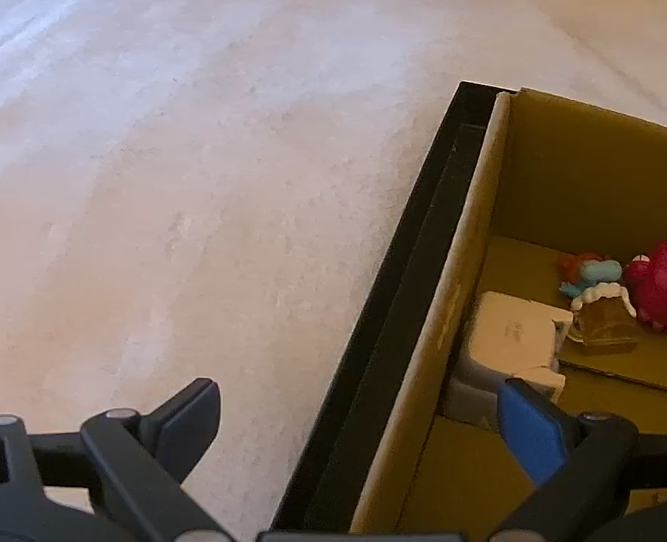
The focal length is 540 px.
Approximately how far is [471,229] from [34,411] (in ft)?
0.793

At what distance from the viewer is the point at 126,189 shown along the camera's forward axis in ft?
1.166

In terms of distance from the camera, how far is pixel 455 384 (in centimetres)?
20.5

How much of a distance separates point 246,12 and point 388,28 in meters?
0.160

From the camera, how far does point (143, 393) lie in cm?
25.8

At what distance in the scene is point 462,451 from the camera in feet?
0.704

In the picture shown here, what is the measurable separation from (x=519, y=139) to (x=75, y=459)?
219 millimetres

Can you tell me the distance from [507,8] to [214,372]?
1.485 feet

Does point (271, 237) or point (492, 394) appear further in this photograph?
point (271, 237)

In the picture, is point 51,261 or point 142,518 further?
point 51,261

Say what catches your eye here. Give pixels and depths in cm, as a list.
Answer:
- brown cardboard box (570, 153): 22.6 cm
- shallow black tray (425, 239): 29.3 cm

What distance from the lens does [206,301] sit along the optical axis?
11.37 inches

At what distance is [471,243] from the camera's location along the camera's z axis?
0.625 feet

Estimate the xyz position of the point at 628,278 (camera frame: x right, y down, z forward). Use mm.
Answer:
(144, 4, 235)

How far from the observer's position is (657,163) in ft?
0.684

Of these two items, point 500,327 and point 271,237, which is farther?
point 271,237

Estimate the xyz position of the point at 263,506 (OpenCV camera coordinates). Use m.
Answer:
(-0.031, 0.103, 0.219)

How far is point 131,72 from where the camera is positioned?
0.465 meters
